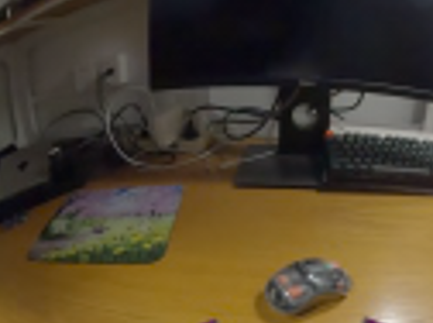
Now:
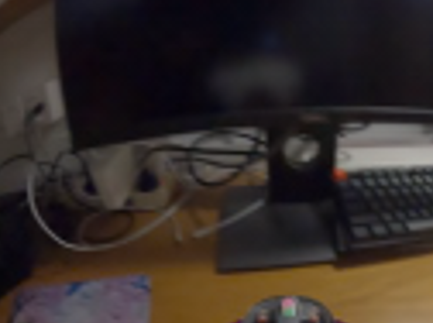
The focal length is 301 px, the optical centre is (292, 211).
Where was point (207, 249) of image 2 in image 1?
[229, 174]
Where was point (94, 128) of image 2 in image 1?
[168, 76]
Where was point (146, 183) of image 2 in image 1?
[189, 133]
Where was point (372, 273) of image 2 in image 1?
[344, 198]
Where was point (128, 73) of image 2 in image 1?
[196, 45]
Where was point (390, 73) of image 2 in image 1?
[358, 59]
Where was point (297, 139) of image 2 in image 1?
[302, 108]
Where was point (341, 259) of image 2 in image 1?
[323, 186]
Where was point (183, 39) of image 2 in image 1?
[232, 29]
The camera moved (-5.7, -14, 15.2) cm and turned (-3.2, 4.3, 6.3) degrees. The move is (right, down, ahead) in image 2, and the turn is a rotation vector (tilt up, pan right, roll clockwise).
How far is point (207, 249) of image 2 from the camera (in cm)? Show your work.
In image 1: (229, 174)
Lens distortion: small
Corrected for the turn = (229, 174) rotated by (3.2, -4.3, -6.3) degrees = (200, 165)
Shift in y = 165 - 249 = -84 px
Pixels from centre = 165 - 211 = -46 px
Depth = (focal length * move down - pixels from centre * move ahead) / shift = (301 * (-14) - (-46) * 15.2) / (-84) = (-4214 - (-699.2)) / (-84) = -3514.8 / (-84) = 41.8 cm
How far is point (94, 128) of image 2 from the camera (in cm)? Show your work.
In image 1: (168, 76)
Lens distortion: too large to triangulate
Depth ≈ 26.6 cm
